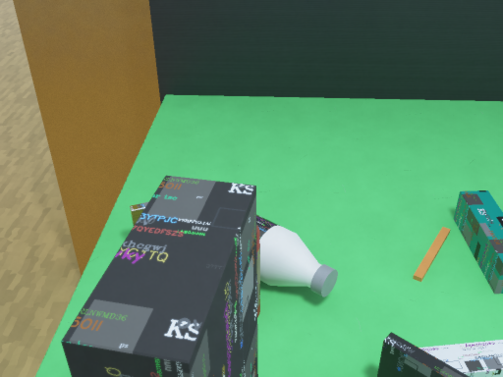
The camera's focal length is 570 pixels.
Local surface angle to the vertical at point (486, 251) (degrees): 0
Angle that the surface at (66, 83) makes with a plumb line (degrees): 0
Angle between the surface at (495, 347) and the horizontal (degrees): 0
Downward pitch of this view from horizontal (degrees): 34
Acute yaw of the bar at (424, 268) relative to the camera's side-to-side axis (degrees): 57
